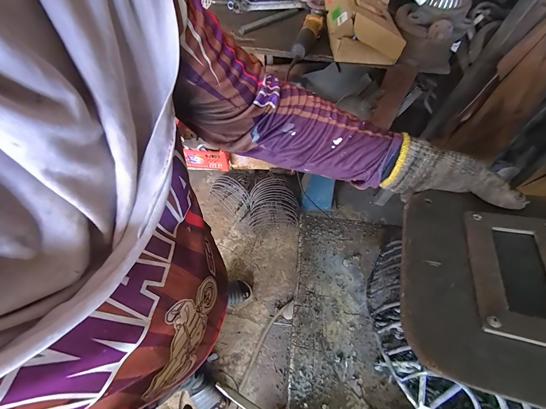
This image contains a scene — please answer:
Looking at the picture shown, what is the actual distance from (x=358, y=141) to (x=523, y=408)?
301mm

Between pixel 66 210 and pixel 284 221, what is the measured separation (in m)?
1.174

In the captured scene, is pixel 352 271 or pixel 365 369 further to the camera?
pixel 352 271

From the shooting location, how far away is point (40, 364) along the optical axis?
0.160 meters

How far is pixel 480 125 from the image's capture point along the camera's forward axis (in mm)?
753

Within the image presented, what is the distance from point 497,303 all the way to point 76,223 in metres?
0.337

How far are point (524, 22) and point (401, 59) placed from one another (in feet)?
1.016

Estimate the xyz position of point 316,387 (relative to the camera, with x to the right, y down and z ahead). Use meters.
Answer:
(0.055, 0.228, 0.319)

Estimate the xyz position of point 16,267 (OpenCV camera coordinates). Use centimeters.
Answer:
(-14.3, 3.5, 14.2)

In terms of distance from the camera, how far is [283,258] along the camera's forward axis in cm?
131.1

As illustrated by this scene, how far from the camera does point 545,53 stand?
57.8 centimetres

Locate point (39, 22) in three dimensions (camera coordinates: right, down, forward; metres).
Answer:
(-0.116, -0.090, 0.127)

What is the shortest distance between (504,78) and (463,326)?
2.324ft

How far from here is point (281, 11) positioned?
3.573 feet

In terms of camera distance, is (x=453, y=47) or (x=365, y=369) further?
(x=453, y=47)

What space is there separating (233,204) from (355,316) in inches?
42.01

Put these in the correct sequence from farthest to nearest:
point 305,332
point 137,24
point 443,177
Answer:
point 305,332 > point 443,177 > point 137,24

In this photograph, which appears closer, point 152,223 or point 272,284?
point 152,223

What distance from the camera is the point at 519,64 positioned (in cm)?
59.0

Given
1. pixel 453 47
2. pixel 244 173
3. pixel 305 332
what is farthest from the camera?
pixel 244 173

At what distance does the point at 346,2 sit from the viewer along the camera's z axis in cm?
83.8

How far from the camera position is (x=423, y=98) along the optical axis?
4.192 ft

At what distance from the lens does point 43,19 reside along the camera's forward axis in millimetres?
127
